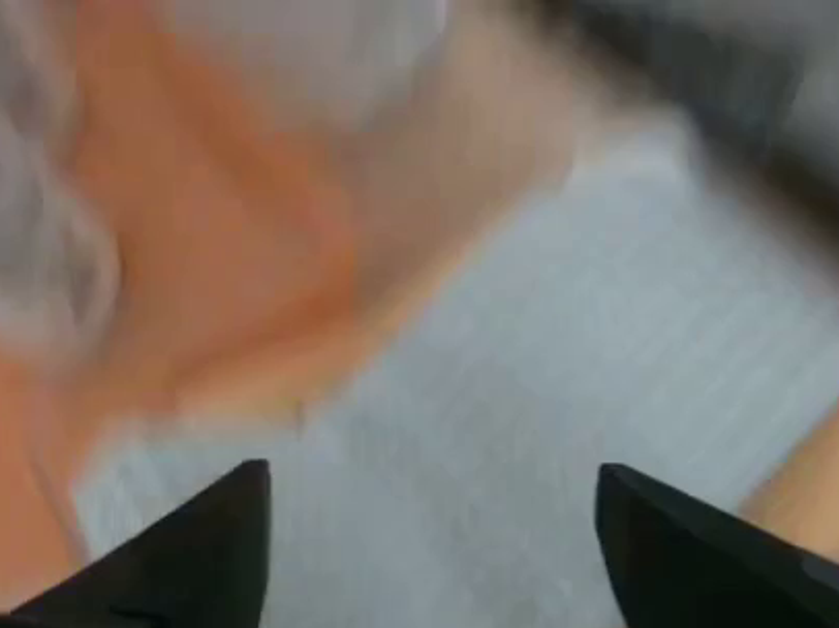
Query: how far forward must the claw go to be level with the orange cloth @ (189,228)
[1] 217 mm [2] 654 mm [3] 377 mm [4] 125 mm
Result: [1] 217 mm
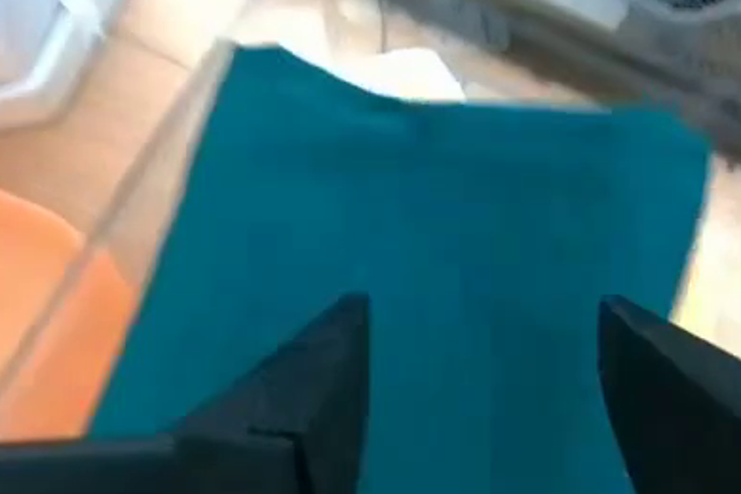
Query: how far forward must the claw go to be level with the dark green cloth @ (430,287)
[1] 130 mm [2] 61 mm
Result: [2] 61 mm
